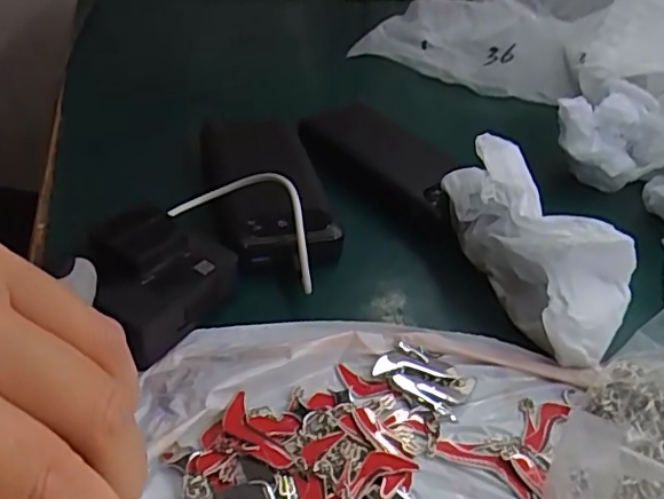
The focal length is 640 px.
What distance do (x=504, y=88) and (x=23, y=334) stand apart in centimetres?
56.2

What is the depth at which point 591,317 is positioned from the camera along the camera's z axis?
34.6cm

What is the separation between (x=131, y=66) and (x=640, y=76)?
1.880ft

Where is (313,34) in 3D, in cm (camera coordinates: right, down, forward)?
(-2.4, -27.3, 81.6)

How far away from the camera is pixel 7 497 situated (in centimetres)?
11.7

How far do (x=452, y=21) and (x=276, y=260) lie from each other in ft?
1.329

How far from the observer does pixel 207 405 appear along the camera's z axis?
0.994 ft

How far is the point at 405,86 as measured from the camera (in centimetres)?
66.9

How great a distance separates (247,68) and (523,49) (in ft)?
1.226

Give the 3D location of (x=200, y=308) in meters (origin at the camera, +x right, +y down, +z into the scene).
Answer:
(-0.070, 0.032, 0.344)

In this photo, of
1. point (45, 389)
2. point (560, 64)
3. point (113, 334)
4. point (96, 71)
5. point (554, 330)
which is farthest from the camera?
point (96, 71)

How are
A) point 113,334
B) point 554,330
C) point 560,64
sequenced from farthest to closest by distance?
1. point 560,64
2. point 554,330
3. point 113,334

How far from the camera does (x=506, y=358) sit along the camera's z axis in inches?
14.10

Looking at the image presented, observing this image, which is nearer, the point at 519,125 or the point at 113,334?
the point at 113,334

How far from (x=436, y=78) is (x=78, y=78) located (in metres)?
0.437

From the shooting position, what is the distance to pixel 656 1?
0.543 metres

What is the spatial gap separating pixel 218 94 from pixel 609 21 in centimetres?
51.1

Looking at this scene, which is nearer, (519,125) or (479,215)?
(479,215)

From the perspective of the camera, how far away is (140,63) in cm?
79.2

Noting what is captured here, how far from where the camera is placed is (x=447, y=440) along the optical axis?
0.317 meters

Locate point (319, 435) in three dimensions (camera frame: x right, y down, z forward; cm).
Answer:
(-0.6, 9.0, 31.0)

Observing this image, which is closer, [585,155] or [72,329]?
[72,329]

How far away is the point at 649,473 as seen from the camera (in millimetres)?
257
